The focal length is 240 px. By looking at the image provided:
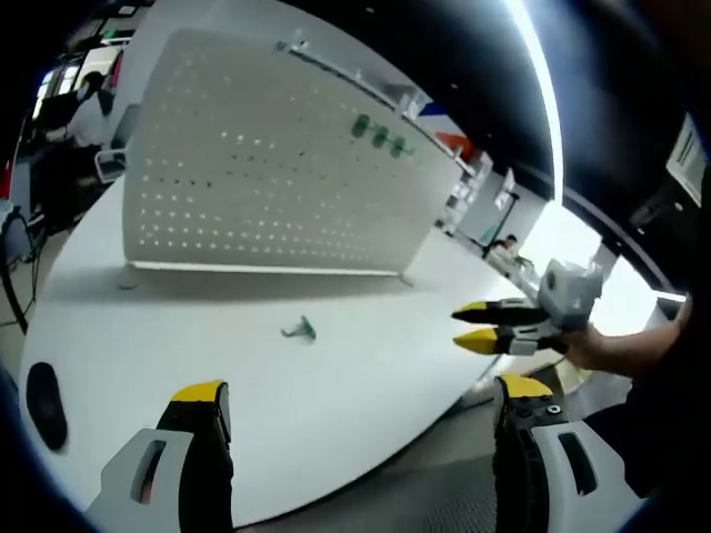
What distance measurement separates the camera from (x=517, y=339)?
20.7cm

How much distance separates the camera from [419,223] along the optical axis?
615mm

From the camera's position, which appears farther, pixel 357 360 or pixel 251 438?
pixel 357 360

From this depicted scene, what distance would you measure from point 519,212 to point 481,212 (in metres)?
1.016

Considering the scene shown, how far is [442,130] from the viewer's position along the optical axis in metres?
3.579

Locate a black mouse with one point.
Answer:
(44, 394)

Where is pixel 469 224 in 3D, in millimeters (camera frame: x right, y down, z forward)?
(2440, -1043, 4784)

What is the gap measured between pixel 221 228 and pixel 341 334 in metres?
0.264

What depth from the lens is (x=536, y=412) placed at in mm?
60

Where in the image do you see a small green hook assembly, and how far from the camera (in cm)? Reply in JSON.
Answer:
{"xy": [299, 329], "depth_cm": 35.1}

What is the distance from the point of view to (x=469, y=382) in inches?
15.97

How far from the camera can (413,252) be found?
688 millimetres

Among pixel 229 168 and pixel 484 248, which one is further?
pixel 484 248

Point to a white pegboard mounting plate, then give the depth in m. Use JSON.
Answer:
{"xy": [254, 167], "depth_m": 0.301}

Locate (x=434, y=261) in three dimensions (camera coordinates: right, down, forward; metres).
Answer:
(0.347, -0.047, 1.050)

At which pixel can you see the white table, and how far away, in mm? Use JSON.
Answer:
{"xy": [366, 366], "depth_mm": 343}

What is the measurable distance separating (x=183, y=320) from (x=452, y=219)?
4839 mm

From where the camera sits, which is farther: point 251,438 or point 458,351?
point 458,351

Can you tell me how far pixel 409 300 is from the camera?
604mm

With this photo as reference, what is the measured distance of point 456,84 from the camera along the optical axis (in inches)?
94.46

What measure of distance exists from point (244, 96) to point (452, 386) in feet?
1.884
